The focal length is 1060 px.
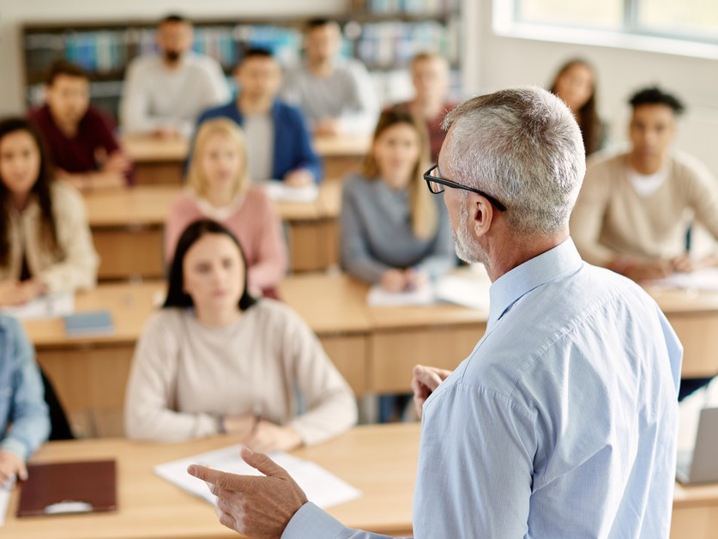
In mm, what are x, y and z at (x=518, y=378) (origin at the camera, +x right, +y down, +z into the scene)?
(204, 140, 1351)

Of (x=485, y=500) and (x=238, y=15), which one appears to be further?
(x=238, y=15)

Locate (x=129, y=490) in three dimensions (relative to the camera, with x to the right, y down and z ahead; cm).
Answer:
(-53, 51, 244)

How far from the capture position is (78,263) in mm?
4096

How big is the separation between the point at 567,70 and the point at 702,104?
97.6 inches

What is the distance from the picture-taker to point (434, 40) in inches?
381

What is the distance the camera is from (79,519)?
7.60 feet

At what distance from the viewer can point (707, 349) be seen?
3.85 metres

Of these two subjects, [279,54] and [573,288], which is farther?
[279,54]

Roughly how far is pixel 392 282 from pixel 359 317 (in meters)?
0.26

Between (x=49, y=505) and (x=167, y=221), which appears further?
(x=167, y=221)

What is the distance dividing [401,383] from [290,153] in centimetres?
227

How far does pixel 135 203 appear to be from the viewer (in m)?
5.24

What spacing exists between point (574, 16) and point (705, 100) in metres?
1.95

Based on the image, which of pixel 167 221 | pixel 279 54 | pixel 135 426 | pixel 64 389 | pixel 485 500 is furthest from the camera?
pixel 279 54

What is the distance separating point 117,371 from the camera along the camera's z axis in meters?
3.64

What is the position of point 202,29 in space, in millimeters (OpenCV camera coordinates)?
(-1374, -2099, 9241)

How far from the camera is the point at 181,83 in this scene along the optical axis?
715cm

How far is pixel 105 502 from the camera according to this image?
2.37 m

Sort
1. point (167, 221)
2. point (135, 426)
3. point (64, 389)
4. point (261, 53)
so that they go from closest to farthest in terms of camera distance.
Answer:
point (135, 426), point (64, 389), point (167, 221), point (261, 53)

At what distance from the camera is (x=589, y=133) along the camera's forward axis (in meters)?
5.60

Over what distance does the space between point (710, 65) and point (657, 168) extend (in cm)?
368

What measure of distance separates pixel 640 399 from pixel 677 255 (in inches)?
115
